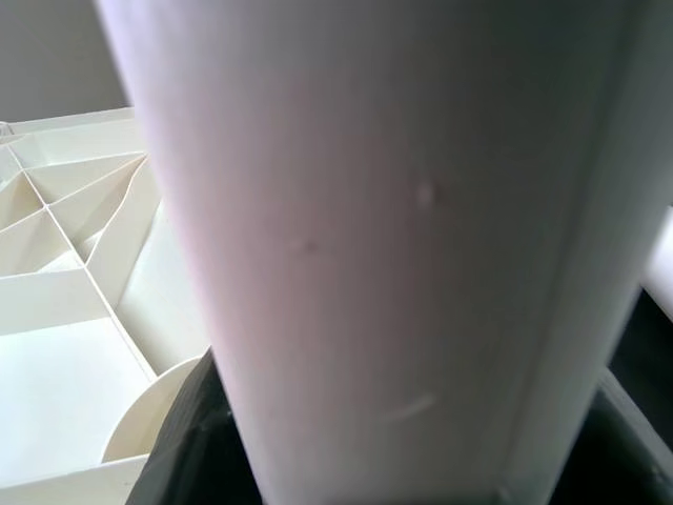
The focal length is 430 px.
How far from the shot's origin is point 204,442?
0.195 feet

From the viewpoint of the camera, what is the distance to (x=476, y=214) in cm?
4.5

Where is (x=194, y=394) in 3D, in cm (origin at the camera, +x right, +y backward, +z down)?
(-2.1, -6.4, 2.2)

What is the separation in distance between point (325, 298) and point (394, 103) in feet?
0.075

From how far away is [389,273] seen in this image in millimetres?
48

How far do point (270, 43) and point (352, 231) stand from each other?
20mm

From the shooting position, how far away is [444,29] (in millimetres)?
37

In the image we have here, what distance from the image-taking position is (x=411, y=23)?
0.121 feet

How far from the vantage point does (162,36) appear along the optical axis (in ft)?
0.149

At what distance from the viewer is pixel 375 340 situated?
0.052 m

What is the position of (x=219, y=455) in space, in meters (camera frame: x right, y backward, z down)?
(-0.017, -0.060, 0.029)

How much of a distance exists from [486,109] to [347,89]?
1.3 centimetres

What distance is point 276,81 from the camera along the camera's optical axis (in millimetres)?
41

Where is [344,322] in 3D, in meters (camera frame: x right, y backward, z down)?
(0.001, -0.051, 0.009)

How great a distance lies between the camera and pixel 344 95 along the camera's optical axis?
0.133ft

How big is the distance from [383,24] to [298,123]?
0.012m
